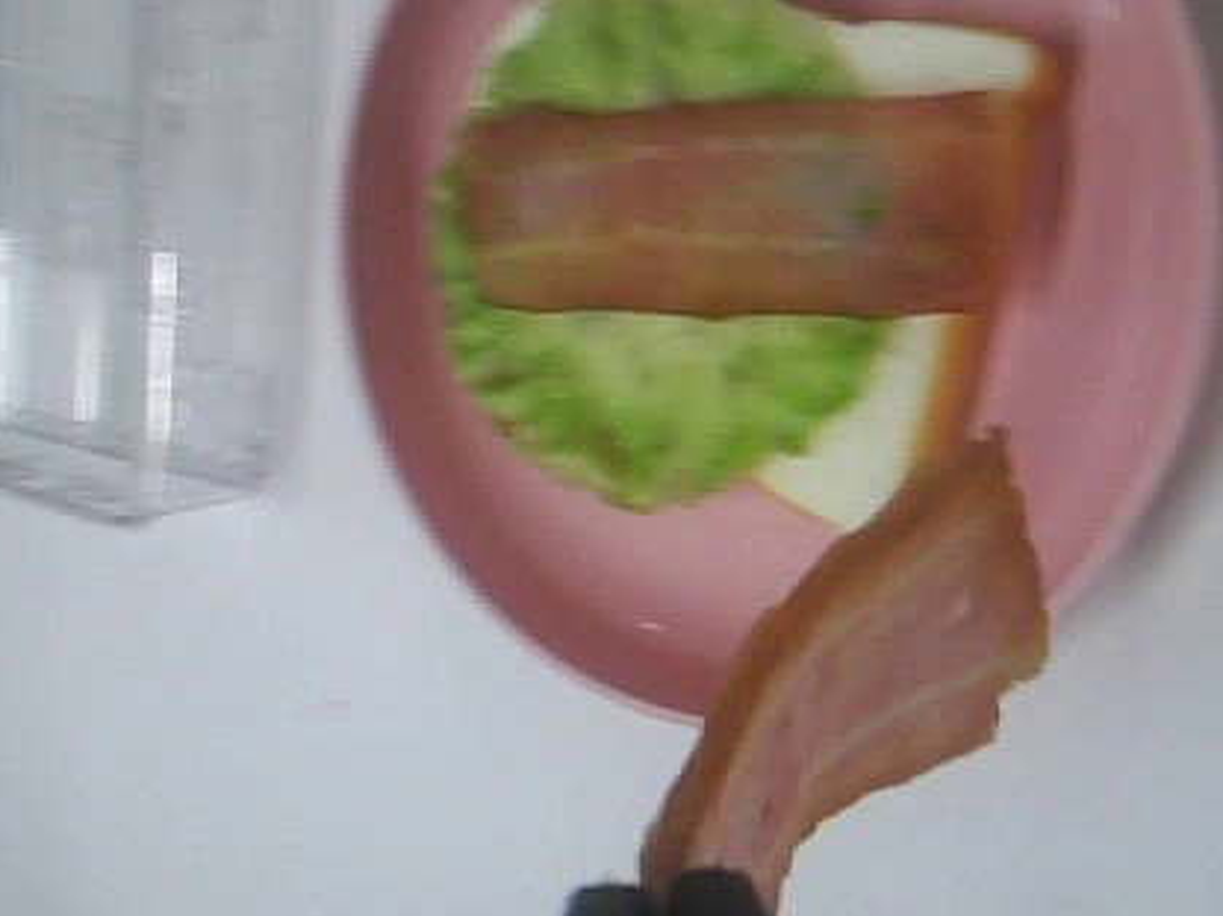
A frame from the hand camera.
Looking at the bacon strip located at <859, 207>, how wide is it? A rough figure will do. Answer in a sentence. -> That'd be about 4 cm.
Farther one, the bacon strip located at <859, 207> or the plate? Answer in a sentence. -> The more distant is the plate.
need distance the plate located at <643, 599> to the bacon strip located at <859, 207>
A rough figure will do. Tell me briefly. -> Best guess: 11 cm.
